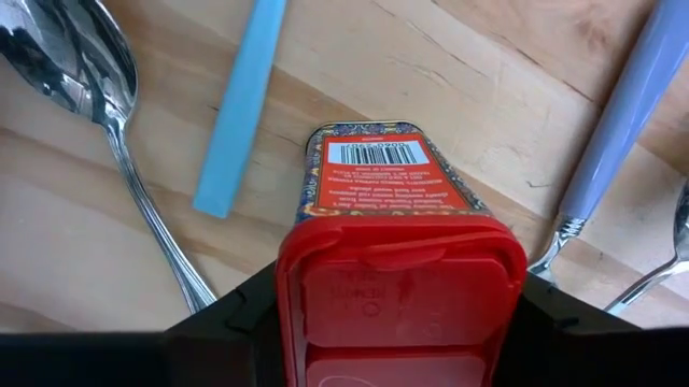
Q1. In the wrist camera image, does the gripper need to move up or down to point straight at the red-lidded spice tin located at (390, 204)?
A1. up

